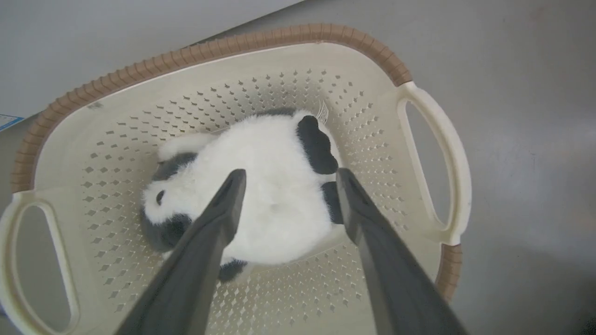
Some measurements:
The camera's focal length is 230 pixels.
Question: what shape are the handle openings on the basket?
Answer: they're long, rounded ovals.

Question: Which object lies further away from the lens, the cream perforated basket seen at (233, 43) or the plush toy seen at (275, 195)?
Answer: plush toy

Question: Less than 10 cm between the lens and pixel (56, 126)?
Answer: No

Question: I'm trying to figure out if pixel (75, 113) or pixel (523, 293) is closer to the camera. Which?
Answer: pixel (75, 113)

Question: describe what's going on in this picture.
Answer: a fluffy black and white plush toy is lying in a cream plastic basket full of small holes, with a brown rim and a handle at each end. the basket sits on a plain grey surface. two dark gripper fingers reach in from the bottom of the view, over the toy.

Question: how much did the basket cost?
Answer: can't tell from the photo

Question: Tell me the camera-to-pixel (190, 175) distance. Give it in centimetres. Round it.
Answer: 20

